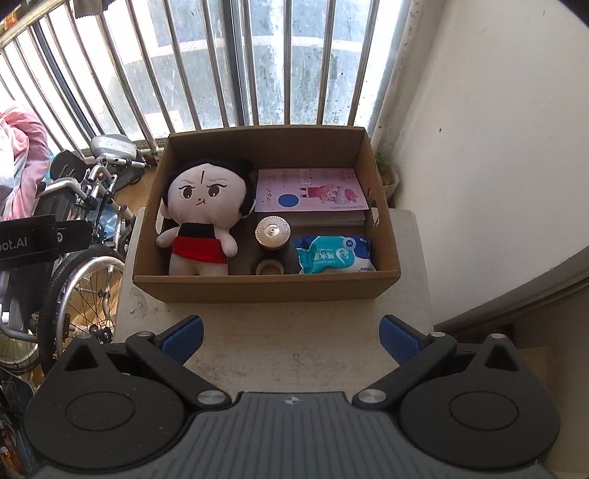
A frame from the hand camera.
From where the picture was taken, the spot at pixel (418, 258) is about 488 mm away.
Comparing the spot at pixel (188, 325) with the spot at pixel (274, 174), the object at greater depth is the spot at pixel (274, 174).
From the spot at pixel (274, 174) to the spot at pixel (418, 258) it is 330 mm.
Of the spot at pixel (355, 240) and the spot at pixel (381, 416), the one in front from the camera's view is the spot at pixel (381, 416).
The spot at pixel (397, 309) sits 448 mm from the camera.
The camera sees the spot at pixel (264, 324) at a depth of 436 mm.
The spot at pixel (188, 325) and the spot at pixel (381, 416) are 88 mm apart.
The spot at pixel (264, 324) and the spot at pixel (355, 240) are 201 mm apart.
